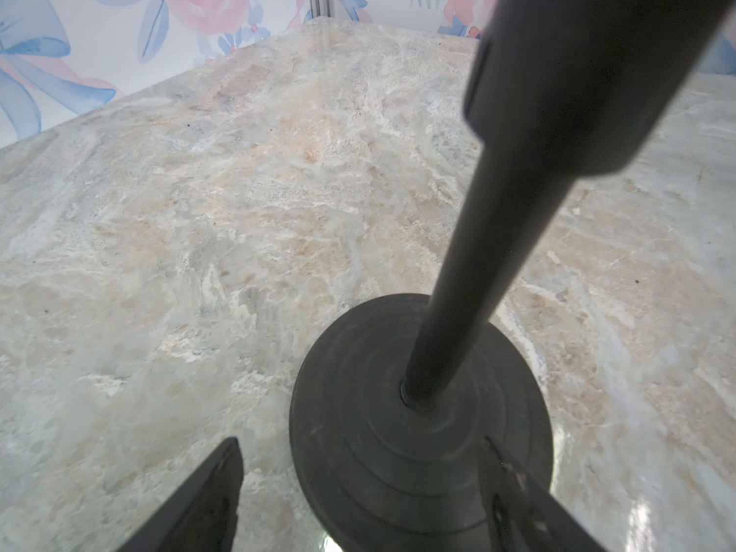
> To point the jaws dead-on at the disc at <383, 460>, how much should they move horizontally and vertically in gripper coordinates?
Move the gripper 0.008 meters right and 0.035 meters down.
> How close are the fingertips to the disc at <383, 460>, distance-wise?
That's about 0.041 meters.
